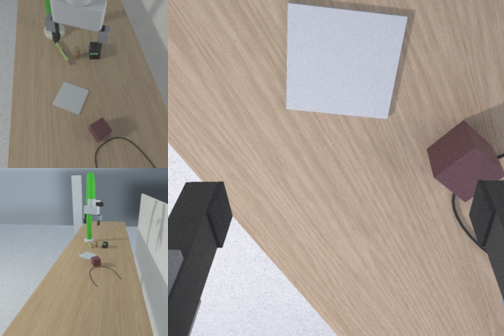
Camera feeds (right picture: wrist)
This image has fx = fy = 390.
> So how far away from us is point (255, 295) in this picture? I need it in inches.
Approx. 85.3 inches.
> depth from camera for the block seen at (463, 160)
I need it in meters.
Approx. 0.363 meters.
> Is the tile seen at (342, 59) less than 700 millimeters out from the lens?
Yes.
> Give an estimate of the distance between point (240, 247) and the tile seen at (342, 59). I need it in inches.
Approx. 67.0 inches.
